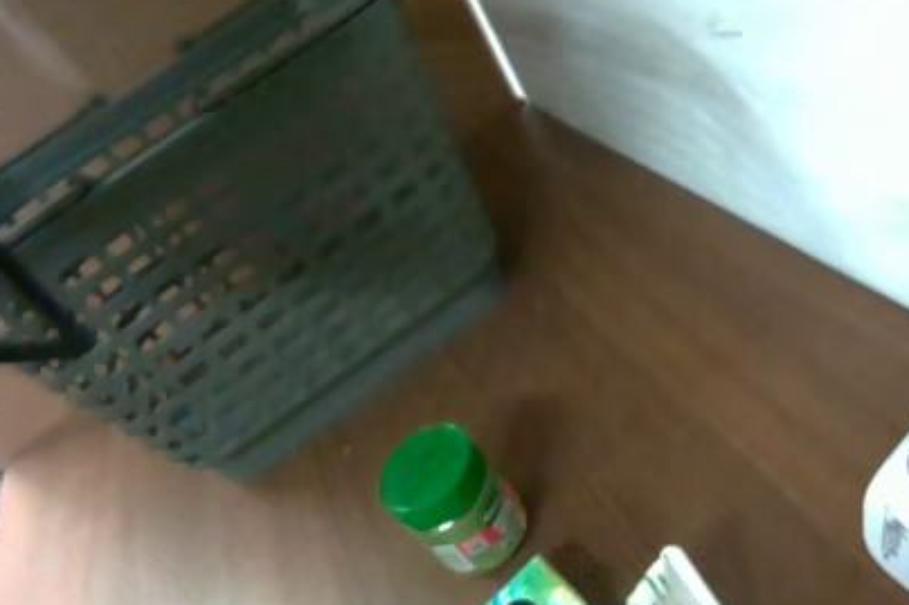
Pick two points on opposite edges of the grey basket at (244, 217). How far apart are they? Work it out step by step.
Actual size ≈ 35.3 cm
Edges: (42, 379), (441, 114)
Size in the image = sqrt((441 - 42)^2 + (379 - 114)^2) = 479 px
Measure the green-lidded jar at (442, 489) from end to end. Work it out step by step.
Actual size ≈ 10.0 cm
Edges: (403, 442), (502, 561)
Size in the image = sqrt((502 - 403)^2 + (561 - 442)^2) = 155 px
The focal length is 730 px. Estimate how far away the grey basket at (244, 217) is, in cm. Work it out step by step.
Distance = focal length * actual size / size in the image = 730 * 35.3 / 479 = 53.8 cm
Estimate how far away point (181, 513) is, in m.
0.677
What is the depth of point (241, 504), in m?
0.647
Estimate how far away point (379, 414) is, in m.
0.652
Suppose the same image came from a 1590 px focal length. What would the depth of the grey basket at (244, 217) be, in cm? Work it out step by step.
Distance = focal length * actual size / size in the image = 1590 * 35.3 / 479 = 117.2 cm
